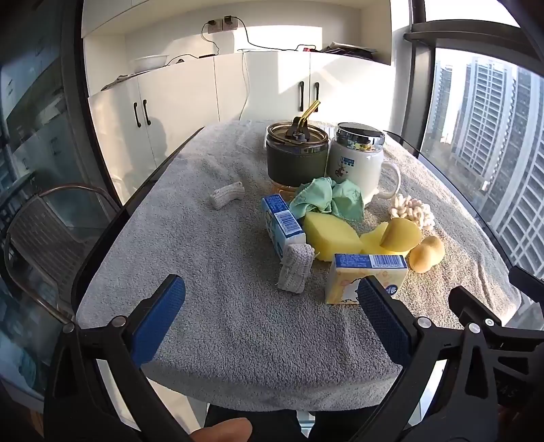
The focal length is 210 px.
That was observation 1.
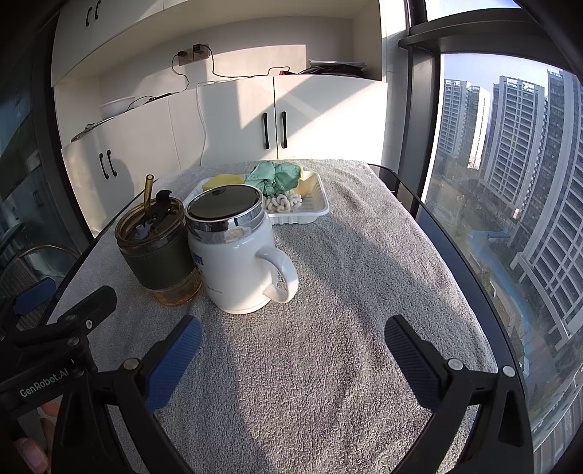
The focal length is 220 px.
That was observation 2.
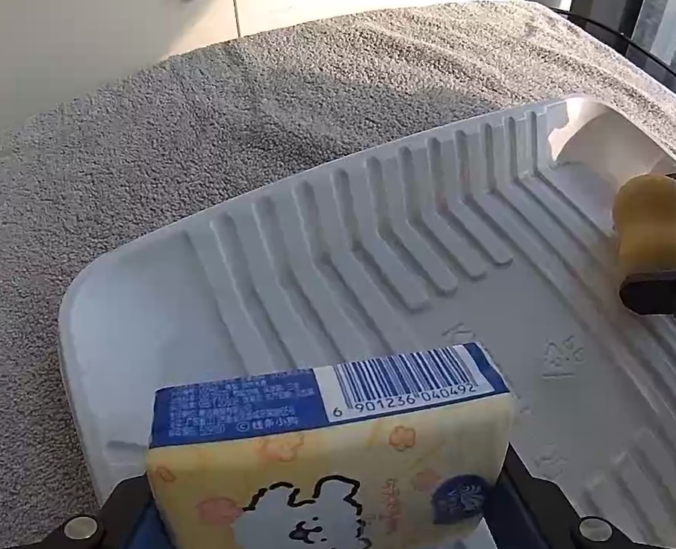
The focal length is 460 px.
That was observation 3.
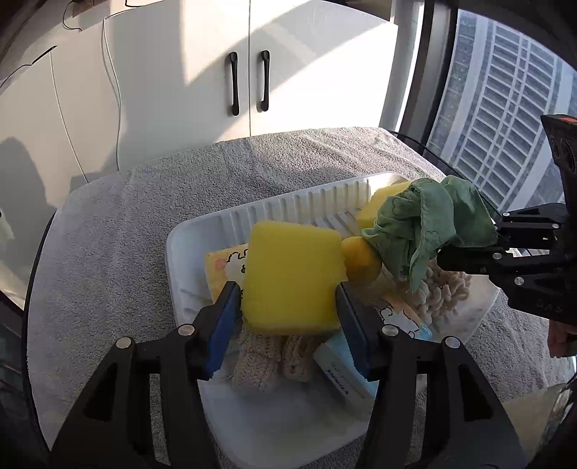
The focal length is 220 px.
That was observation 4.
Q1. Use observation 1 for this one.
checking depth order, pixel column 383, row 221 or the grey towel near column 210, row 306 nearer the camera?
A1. the grey towel near column 210, row 306

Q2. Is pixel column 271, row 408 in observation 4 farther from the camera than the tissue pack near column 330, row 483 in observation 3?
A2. yes

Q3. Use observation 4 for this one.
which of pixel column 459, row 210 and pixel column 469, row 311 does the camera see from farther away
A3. pixel column 469, row 311

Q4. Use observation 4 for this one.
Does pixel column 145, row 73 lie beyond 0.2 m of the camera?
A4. yes

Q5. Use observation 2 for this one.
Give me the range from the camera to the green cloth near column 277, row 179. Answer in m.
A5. 0.377 m

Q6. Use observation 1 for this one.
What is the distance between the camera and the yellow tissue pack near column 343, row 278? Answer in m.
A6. 0.170 m

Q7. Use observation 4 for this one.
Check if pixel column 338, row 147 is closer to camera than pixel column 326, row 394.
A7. no

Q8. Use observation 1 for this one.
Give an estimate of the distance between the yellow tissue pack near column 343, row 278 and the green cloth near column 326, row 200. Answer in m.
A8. 0.107 m

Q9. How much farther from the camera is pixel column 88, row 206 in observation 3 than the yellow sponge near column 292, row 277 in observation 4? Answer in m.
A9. 0.083 m

